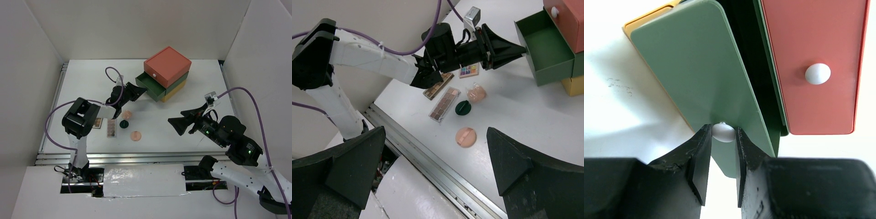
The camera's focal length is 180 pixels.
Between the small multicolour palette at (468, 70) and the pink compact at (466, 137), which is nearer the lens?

the pink compact

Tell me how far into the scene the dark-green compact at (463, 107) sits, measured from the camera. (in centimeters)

56.0 centimeters

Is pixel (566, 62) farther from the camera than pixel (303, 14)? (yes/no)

no

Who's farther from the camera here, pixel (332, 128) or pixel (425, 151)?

pixel (332, 128)

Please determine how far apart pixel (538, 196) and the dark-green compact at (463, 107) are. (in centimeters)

49.3 centimeters

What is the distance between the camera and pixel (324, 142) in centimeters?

78.9 centimeters

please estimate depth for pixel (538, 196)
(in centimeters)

7.0 centimeters

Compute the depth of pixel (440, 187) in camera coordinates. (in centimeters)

48.0 centimeters

